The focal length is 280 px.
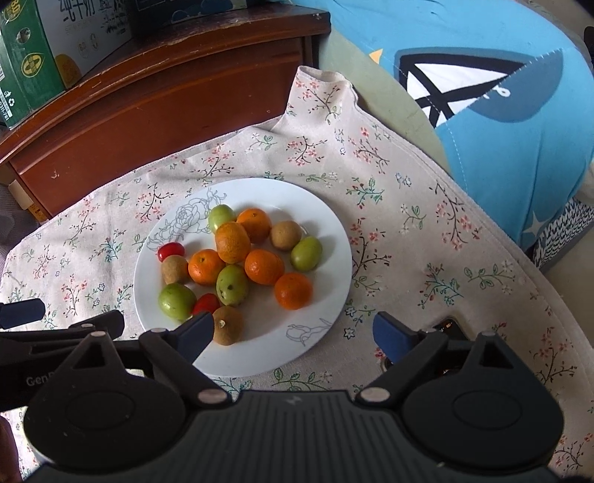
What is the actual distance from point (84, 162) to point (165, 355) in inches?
13.85

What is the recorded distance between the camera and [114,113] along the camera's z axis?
9.81 inches

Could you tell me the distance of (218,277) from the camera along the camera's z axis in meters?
0.23

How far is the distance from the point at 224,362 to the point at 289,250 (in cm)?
10.8

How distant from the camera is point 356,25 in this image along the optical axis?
197 millimetres

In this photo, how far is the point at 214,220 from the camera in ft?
0.83

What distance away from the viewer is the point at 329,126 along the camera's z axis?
0.32 m

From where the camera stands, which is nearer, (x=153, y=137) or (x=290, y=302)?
(x=290, y=302)

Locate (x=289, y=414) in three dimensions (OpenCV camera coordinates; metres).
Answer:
(-0.001, 0.034, 0.051)

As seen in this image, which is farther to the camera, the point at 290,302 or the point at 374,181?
the point at 374,181

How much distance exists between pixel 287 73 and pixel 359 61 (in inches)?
4.32

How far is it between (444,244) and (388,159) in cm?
9.3

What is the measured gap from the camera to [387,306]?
8.44 inches

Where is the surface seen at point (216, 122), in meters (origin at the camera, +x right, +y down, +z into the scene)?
(-0.101, -0.167, 0.325)

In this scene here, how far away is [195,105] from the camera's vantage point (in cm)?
29.2

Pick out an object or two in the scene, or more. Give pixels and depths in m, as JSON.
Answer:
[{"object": "brown fruit", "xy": [227, 325], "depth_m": 0.192}, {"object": "blue cushion", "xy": [512, 112], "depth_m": 0.105}]

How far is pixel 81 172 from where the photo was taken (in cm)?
28.6

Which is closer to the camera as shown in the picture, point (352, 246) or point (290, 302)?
point (290, 302)
